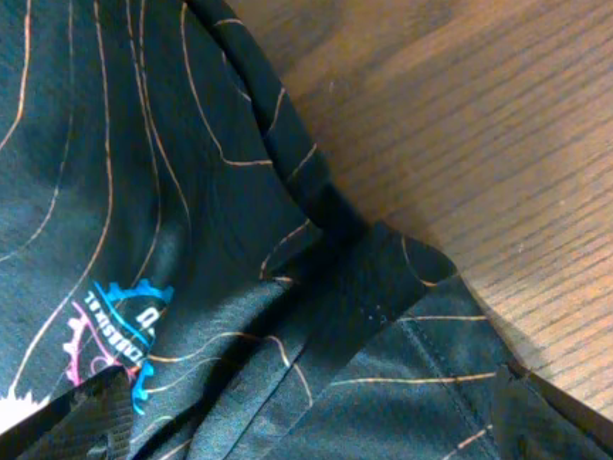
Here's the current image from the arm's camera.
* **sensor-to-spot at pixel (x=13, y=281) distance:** 122 millimetres
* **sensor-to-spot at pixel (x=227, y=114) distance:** 113 millimetres
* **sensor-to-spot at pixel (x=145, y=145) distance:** 115 millimetres
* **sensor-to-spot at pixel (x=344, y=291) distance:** 114 millimetres
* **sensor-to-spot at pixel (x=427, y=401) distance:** 127 millimetres
